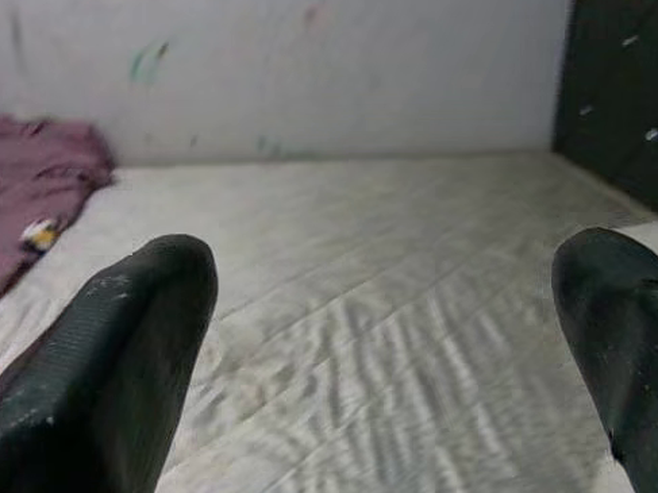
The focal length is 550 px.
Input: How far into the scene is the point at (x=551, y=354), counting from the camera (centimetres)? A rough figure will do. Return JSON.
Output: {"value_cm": 74}
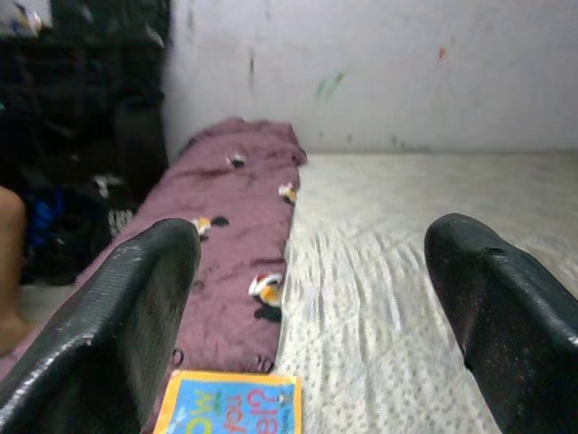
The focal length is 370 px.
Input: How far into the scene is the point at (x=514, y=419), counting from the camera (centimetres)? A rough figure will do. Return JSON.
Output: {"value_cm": 7}
